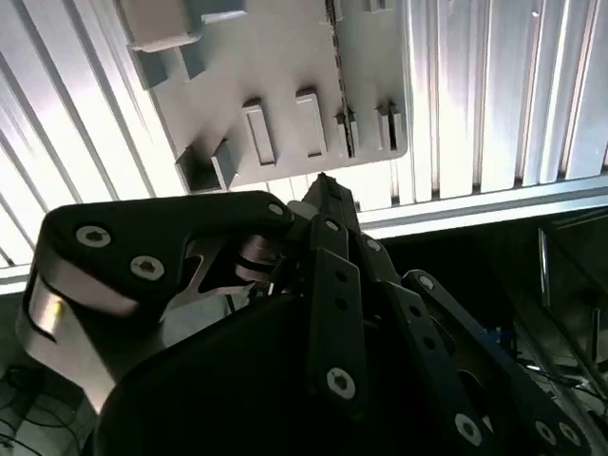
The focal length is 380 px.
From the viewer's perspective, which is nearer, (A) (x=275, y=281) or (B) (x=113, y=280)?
(B) (x=113, y=280)

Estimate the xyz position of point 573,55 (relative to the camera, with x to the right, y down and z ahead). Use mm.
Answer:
(219, -137, 301)

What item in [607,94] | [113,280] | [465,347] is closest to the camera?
[113,280]

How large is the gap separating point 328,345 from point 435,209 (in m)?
0.334

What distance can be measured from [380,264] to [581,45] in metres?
0.307

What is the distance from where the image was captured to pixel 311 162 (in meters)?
0.349

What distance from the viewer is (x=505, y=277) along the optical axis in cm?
139.5

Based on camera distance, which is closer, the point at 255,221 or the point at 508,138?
the point at 255,221

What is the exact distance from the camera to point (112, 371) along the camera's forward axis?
2.67 inches

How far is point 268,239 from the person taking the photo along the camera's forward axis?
0.111 metres

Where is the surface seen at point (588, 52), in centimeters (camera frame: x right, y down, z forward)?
(22.9, -13.8, 29.9)

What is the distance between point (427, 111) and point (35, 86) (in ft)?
1.131

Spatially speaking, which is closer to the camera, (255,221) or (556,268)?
(255,221)

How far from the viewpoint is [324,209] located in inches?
5.64

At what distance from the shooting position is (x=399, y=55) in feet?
0.985

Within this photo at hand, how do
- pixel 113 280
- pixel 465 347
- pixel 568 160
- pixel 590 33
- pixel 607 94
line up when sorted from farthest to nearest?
pixel 568 160 → pixel 607 94 → pixel 590 33 → pixel 465 347 → pixel 113 280

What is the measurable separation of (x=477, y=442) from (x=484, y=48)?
318mm

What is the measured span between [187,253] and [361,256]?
56 mm

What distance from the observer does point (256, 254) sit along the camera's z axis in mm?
112

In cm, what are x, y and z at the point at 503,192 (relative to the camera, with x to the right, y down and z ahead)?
(19.7, -3.2, 36.7)

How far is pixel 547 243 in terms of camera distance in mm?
1237

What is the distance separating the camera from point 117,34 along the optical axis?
30.4 cm

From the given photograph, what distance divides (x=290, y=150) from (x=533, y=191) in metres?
0.240
